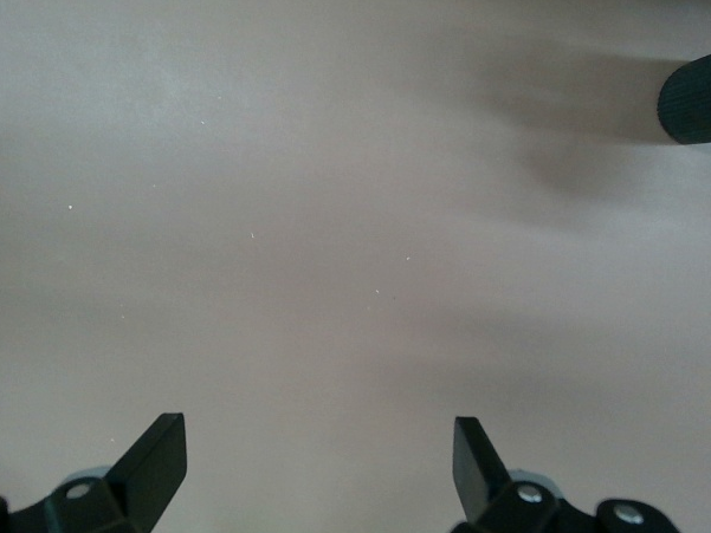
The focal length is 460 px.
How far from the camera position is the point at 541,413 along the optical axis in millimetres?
606

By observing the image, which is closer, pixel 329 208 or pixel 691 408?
pixel 329 208

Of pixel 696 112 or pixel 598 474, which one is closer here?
pixel 696 112

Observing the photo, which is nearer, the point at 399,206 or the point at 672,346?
the point at 399,206

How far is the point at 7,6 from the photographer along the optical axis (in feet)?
1.666

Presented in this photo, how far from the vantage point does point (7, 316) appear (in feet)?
1.874

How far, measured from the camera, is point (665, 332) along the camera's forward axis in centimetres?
58.9

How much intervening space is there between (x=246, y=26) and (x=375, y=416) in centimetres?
50.2

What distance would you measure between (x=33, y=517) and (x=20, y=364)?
0.599 meters

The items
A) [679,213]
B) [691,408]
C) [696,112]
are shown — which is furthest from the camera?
[691,408]

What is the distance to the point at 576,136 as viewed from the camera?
0.542 m

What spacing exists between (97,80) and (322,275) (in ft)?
1.136

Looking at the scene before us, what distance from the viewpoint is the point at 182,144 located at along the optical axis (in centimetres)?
53.7

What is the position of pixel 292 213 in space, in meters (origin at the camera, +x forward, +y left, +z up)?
(0.553, 0.076, 0.064)

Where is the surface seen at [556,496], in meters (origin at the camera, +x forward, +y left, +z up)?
(0.107, -0.047, -0.054)

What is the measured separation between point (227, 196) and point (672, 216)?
21.51 inches

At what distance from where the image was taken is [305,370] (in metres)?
0.590

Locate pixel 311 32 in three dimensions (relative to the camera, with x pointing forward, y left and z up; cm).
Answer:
(51.7, 5.0, 26.7)

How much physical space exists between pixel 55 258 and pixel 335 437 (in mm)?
421

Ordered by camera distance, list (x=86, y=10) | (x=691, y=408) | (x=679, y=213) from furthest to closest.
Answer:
(x=691, y=408) > (x=679, y=213) > (x=86, y=10)

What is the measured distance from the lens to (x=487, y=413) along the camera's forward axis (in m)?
0.605

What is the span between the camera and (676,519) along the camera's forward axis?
638 mm
